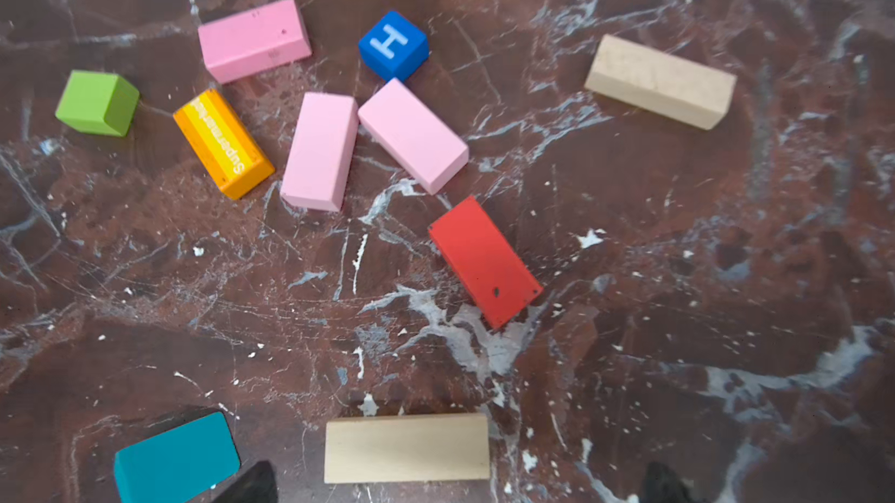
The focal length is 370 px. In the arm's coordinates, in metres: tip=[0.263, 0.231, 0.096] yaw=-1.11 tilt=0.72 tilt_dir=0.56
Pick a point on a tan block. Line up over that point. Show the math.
Tan block: pixel (407, 448)
Where the gripper would land: (465, 431)
Offset right in the picture ≈ -0.027 m
Offset up in the picture ≈ -0.007 m
Picture right, in the arm's axes = (cos(yaw), sin(yaw)) = (cos(-1.11), sin(-1.11)) = (0.445, -0.896)
Picture up, in the arm's axes = (-sin(yaw), cos(yaw)) = (0.896, 0.445)
Move = offset right · picture right + offset up · picture up = -0.027 · (0.445, -0.896) + (-0.007) · (0.896, 0.445) = (-0.018, 0.021) m
Goal = tip + move = (0.263, 0.231) + (-0.018, 0.021) = (0.245, 0.252) m
Length of the move = √((-0.018)² + 0.021²) = 0.028 m
Lined up to begin with (within 0.02 m)? 0.028 ≥ 0.02, so no
